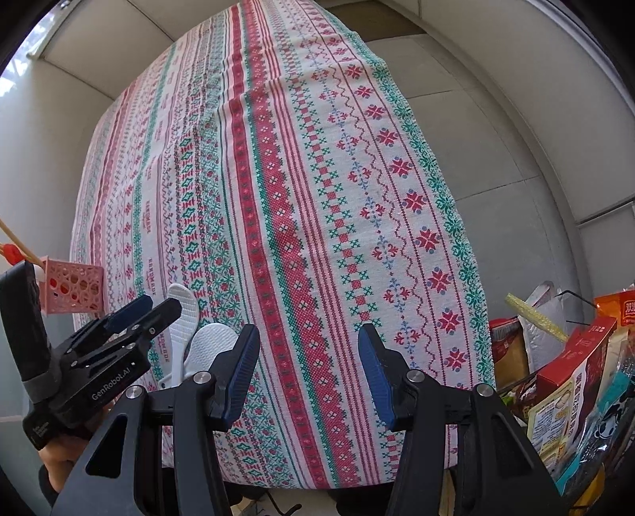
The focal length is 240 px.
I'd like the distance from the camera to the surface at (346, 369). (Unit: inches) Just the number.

6.5

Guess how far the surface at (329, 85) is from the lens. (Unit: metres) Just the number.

0.184

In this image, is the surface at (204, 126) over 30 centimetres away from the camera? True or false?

False.

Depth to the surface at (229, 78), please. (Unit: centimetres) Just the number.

23.2

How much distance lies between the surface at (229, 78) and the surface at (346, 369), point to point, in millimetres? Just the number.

351

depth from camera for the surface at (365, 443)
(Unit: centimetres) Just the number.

15.4

